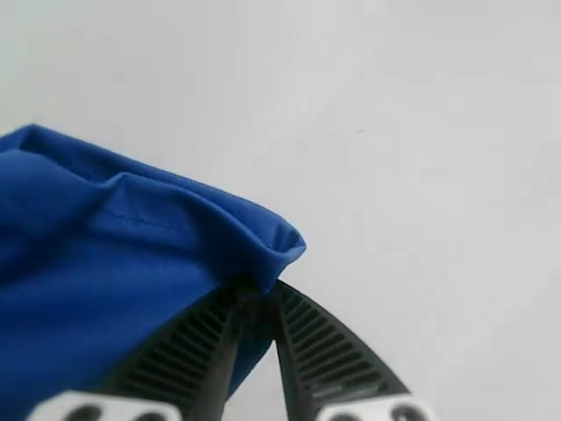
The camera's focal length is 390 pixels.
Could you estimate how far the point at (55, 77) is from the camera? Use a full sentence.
The distance between the camera and the point at (55, 77) comes out to 409 millimeters.

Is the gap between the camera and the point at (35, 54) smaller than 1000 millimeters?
yes

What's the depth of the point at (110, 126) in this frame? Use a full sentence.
The z-distance from the camera to the point at (110, 126) is 404 millimeters.

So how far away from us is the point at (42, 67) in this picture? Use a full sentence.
The camera depth at the point at (42, 67) is 409 millimeters.

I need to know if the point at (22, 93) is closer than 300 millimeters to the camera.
no

